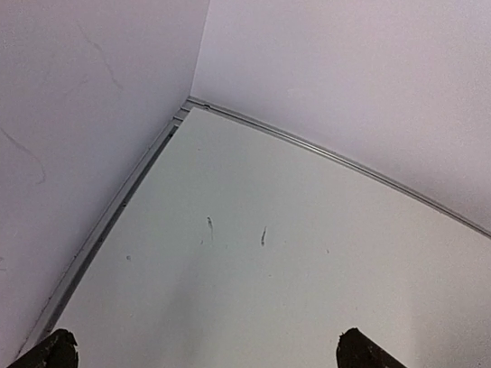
Taken left-right from the claw, the whiteboard at (252, 248) is located 4.6 centimetres right.
The forward offset of the whiteboard at (252, 248) from the gripper's fingertips along the tool axis is 21.2 centimetres.
